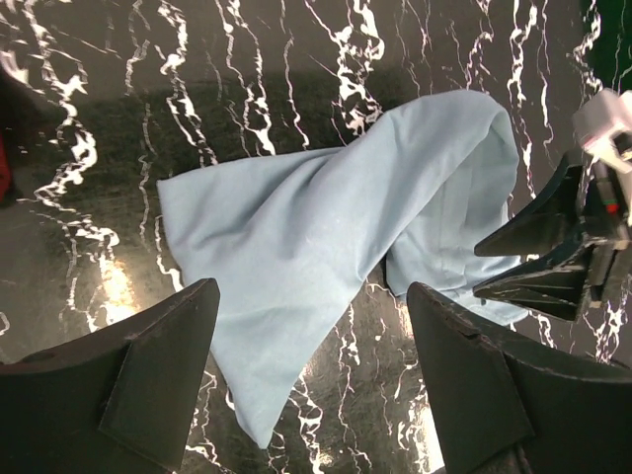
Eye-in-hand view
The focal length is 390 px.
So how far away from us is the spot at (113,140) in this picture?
Approximately 318mm.
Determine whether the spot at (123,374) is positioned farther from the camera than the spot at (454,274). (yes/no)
no
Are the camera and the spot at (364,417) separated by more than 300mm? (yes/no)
yes
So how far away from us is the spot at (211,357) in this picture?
Roughly 366mm.
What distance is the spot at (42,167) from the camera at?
303mm, roughly.
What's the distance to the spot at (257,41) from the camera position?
Close to 349mm.
